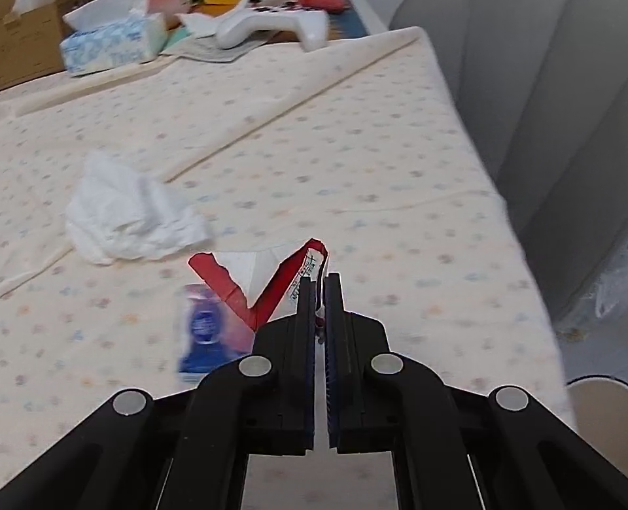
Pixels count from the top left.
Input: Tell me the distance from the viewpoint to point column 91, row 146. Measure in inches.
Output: 13.1 in or so.
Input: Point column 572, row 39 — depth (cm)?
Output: 40.4 cm.
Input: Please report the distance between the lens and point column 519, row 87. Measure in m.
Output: 0.497 m.
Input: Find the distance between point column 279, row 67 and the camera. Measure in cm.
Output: Depth: 37.7 cm.
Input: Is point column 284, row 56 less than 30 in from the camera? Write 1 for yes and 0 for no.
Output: 1
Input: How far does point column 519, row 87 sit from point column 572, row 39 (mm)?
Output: Around 114 mm, point to point.
